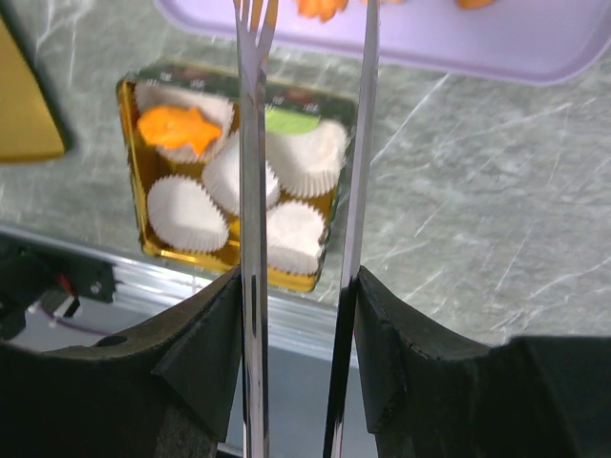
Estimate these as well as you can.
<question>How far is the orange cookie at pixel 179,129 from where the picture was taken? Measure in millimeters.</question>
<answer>Close to 295 mm.</answer>
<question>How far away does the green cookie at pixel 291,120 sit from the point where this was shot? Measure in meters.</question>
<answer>0.279 m.</answer>
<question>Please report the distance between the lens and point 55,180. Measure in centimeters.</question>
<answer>39.0 cm or so.</answer>
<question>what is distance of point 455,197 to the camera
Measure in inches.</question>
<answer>About 12.8 in.</answer>
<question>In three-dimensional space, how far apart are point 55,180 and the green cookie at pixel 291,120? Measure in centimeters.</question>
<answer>They're about 27.9 cm apart.</answer>
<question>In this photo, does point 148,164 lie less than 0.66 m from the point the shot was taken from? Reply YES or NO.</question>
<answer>YES</answer>
